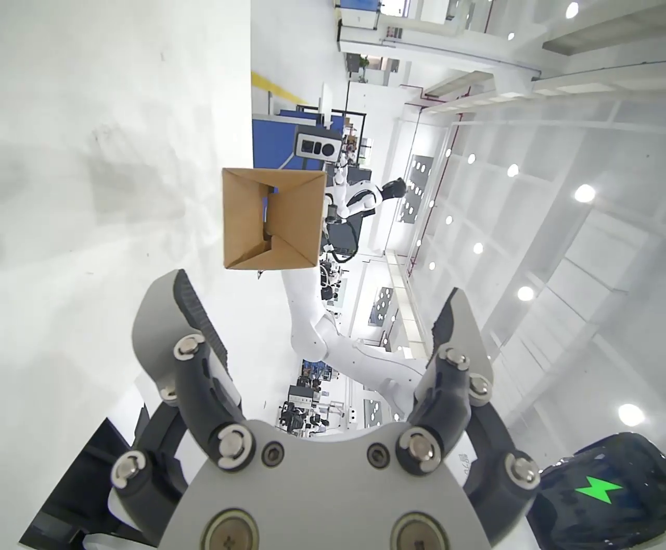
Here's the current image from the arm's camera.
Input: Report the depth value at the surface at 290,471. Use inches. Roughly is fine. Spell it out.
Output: two inches
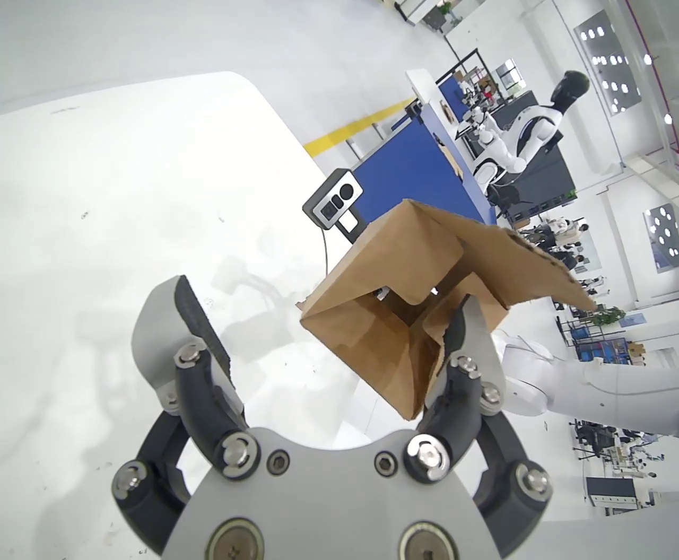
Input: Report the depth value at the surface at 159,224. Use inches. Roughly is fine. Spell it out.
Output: thirteen inches
